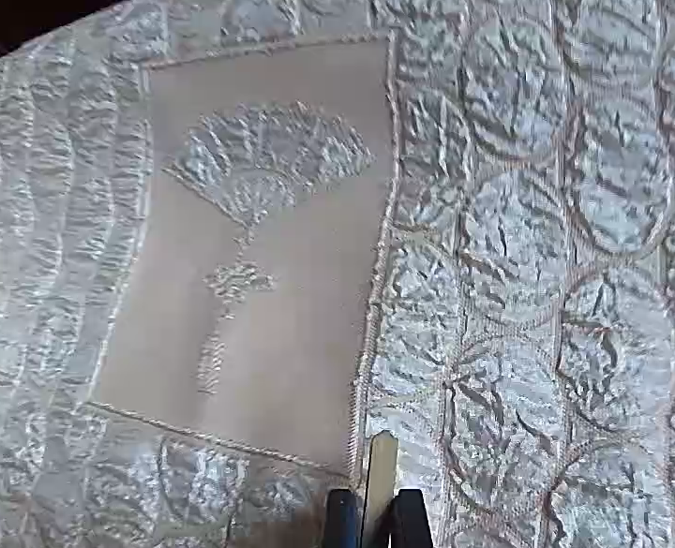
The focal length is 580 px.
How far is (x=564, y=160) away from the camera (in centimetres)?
15.0

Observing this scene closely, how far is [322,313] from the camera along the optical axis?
0.542ft

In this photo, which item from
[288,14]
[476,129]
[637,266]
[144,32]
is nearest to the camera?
[637,266]

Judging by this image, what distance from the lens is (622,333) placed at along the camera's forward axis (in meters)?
0.13

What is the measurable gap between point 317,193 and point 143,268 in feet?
0.23

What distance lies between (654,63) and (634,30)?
0.01 m

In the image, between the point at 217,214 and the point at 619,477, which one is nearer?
the point at 619,477

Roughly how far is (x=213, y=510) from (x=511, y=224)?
0.11 m

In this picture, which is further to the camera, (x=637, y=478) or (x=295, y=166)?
(x=295, y=166)

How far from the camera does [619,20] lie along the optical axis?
14.2cm

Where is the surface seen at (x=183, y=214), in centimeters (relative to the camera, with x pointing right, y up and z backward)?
(-5.5, 2.2, -20.4)

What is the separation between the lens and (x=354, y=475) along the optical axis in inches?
5.48

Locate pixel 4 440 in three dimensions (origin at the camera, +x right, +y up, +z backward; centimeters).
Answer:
(-12.9, -5.9, -18.9)

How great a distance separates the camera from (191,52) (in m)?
0.20

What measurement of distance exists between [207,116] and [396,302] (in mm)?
100

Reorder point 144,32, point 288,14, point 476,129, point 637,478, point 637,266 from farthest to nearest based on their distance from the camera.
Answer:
point 144,32, point 288,14, point 476,129, point 637,266, point 637,478

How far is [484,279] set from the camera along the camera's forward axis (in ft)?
0.49

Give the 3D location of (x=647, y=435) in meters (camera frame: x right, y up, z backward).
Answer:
(0.074, -0.036, -0.119)

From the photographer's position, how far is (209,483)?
0.498 ft

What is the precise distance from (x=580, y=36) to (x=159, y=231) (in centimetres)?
15.6

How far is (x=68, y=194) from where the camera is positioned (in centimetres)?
23.1

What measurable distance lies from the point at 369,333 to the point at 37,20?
1042 mm

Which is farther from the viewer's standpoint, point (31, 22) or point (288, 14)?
point (31, 22)
